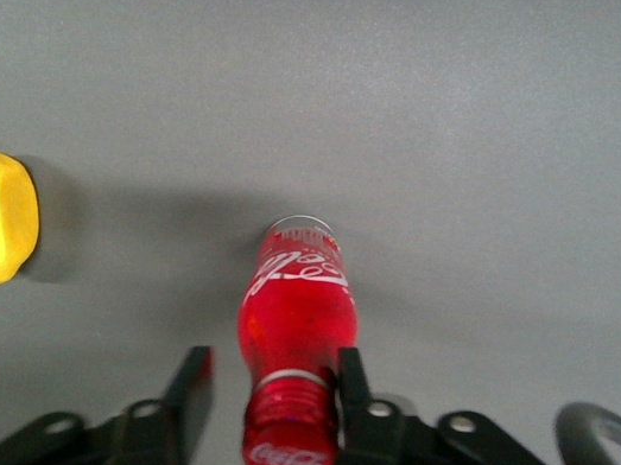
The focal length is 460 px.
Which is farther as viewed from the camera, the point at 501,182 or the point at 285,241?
the point at 501,182

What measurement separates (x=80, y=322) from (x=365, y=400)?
252 mm

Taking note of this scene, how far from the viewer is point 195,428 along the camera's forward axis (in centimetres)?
12.5

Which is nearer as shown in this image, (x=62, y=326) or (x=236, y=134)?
(x=236, y=134)

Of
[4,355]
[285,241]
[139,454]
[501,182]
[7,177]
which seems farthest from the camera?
[4,355]

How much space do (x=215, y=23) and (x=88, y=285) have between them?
18.4cm

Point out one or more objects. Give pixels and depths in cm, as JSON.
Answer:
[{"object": "bottle", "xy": [297, 309], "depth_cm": 15.8}]

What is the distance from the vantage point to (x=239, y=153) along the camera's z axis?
27.7 centimetres

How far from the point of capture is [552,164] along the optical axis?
28.5 cm

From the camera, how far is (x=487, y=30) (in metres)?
0.264

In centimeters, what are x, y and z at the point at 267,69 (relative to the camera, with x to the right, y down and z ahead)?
(-2.5, -9.7, 26.6)

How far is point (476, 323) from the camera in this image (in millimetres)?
310

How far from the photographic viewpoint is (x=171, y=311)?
0.302 m

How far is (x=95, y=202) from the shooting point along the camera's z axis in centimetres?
28.2

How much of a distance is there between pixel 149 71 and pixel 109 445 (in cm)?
22.4

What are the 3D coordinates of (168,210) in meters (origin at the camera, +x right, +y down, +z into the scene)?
(-0.090, -0.014, 0.285)

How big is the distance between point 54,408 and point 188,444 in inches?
10.20

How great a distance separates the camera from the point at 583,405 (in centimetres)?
32.8
